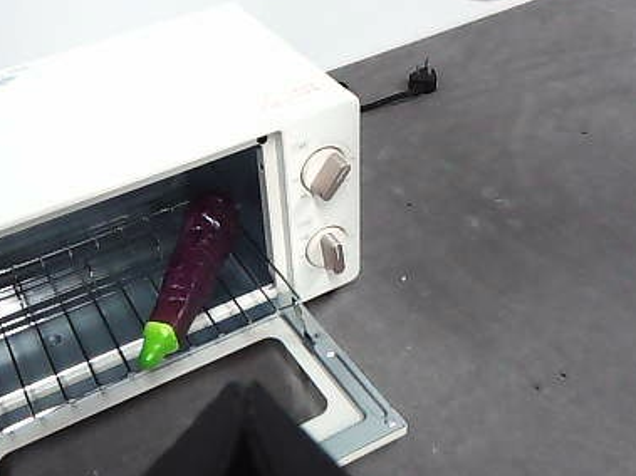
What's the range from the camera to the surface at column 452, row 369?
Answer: The camera sees the surface at column 452, row 369 at a depth of 610 mm.
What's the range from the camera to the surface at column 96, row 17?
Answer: The camera sees the surface at column 96, row 17 at a depth of 801 mm.
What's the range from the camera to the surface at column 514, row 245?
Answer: The camera sees the surface at column 514, row 245 at a depth of 721 mm.
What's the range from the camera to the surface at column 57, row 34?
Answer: The camera sees the surface at column 57, row 34 at a depth of 789 mm.
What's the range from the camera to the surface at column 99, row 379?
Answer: The camera sees the surface at column 99, row 379 at a depth of 562 mm.
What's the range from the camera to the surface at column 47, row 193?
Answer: The camera sees the surface at column 47, row 193 at a depth of 462 mm.
